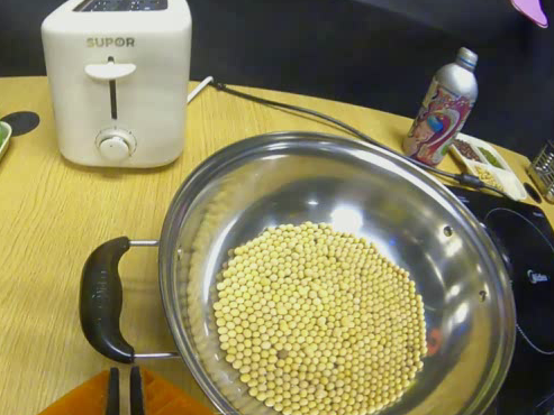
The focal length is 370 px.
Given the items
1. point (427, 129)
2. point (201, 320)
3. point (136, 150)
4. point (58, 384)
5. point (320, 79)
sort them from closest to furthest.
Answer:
point (58, 384) → point (201, 320) → point (136, 150) → point (427, 129) → point (320, 79)

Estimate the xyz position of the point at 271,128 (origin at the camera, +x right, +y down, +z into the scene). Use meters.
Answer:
(-0.002, -0.107, 0.428)

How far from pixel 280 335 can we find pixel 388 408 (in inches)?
4.21

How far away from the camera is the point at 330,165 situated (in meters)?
0.299

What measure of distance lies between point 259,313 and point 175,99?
195mm

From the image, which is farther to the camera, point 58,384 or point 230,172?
point 230,172

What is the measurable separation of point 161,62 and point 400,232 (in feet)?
0.828

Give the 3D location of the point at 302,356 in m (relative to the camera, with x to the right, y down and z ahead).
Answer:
(0.025, 0.112, 0.228)

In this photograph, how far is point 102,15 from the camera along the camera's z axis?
0.722ft

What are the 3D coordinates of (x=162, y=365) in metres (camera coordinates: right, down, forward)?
(-0.063, 0.110, 0.192)

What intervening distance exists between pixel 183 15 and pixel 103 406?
298mm

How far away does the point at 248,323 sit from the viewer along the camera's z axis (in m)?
0.233

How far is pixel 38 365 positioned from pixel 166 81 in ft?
0.806

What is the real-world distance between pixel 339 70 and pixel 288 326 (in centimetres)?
54.7

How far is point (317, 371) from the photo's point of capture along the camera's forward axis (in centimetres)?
22.4

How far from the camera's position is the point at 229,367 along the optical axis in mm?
207

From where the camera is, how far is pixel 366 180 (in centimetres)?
30.7

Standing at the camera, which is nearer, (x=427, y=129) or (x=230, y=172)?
(x=230, y=172)

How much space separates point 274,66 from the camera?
1.918 ft

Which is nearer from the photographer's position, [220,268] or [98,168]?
[220,268]

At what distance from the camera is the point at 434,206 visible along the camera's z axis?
0.977 ft

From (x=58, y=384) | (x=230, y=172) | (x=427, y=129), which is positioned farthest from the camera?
(x=427, y=129)

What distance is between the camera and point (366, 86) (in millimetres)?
656
